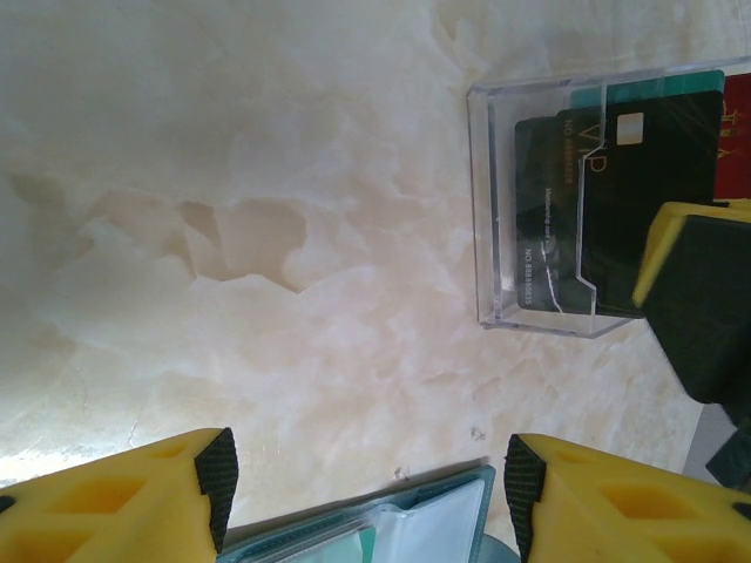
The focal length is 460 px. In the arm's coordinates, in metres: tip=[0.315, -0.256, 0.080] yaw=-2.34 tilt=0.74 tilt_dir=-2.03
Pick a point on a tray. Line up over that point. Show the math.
Tray: at (493, 211)
Where the gripper would land: (231, 357)
Offset right in the picture: about 0.124 m
Offset up in the picture: about 0.038 m
Picture right, in the arm's axes = (cos(yaw), sin(yaw)) = (cos(-2.34), sin(-2.34)) = (-0.696, -0.718)
Picture up, in the arm's axes = (-sin(yaw), cos(yaw)) = (0.718, -0.696)
Move = offset right * picture right + offset up * picture up = 0.124 * (-0.696, -0.718) + 0.038 * (0.718, -0.696) = (-0.059, -0.115) m
Target = tip + move = (0.315, -0.256) + (-0.059, -0.115) = (0.256, -0.371) m
Distance to move = sqrt((-0.059)^2 + (-0.115)^2) = 0.129 m
Lined up before the move (within 0.02 m)? 0.129 >= 0.02, so no
